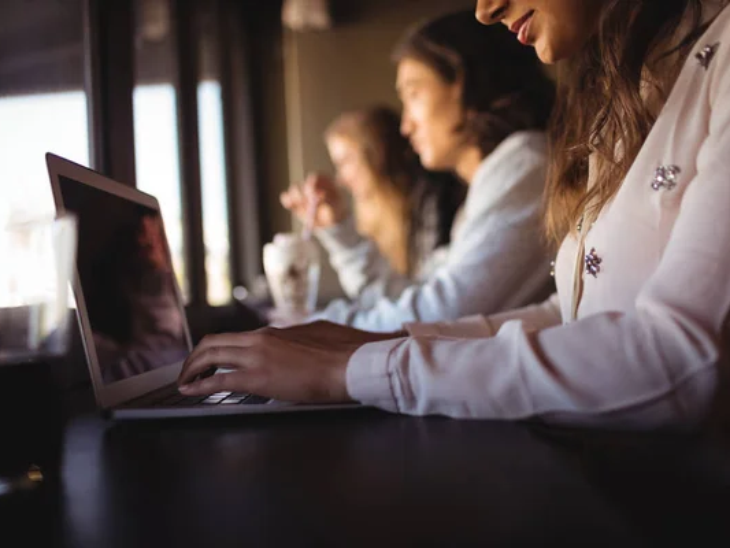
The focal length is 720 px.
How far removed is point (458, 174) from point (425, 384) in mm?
1721

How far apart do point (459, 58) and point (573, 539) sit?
1583 millimetres

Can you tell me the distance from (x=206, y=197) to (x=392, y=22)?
4.21ft

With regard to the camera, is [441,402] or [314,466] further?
[441,402]

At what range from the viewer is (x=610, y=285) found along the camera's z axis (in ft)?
2.42

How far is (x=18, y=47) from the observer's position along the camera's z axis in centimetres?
105

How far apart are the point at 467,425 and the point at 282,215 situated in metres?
2.39

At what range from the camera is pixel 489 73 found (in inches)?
69.1

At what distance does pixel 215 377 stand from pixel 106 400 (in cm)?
14

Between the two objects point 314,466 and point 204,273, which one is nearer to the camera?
point 314,466

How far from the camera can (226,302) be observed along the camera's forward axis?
7.79 ft

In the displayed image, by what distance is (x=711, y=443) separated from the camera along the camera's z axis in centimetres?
55

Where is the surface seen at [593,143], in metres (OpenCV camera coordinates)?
(0.27, -0.15, 0.84)

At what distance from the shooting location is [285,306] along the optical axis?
1.79m

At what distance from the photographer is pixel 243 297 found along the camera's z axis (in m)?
2.41

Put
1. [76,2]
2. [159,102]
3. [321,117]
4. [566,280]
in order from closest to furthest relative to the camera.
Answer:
[566,280]
[76,2]
[159,102]
[321,117]

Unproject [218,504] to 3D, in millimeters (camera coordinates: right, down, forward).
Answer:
(-88, 139, 434)

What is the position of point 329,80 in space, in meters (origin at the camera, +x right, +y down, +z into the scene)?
(-0.15, -0.83, 3.07)

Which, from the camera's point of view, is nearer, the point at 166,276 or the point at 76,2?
the point at 166,276

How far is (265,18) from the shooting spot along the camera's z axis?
2.98 meters

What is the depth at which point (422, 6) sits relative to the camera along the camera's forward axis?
307 centimetres

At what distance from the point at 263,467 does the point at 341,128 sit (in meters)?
2.35

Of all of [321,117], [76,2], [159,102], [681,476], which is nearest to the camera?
[681,476]
